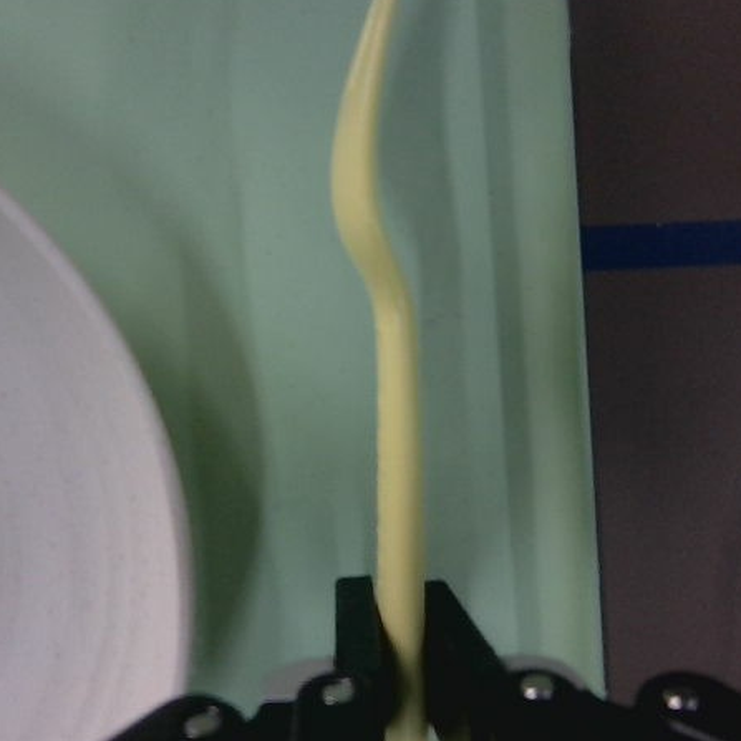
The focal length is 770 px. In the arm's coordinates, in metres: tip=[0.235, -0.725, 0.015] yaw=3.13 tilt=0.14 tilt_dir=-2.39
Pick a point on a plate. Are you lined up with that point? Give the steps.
Plate: pixel (0, 587)
Spot straight below the gripper: (391, 611)
Offset right in the image ≈ -0.082 m
Offset up in the image ≈ 0.011 m
Image right, in the arm's axes = (cos(yaw), sin(yaw)) = (cos(3.13), sin(3.13)) = (-1.000, 0.012)
Image up, in the arm's axes = (-sin(yaw), cos(yaw)) = (-0.012, -1.000)
Move = offset right * image right + offset up * image up = -0.082 * (-1.000, 0.012) + 0.011 * (-0.012, -1.000) = (0.082, -0.012) m
Goal = tip + move = (0.235, -0.725) + (0.082, -0.012) = (0.317, -0.737) m
Distance to move = sqrt(0.082^2 + (-0.012)^2) = 0.083 m
Lined up (within 0.02 m)? 0.083 >= 0.02, so no
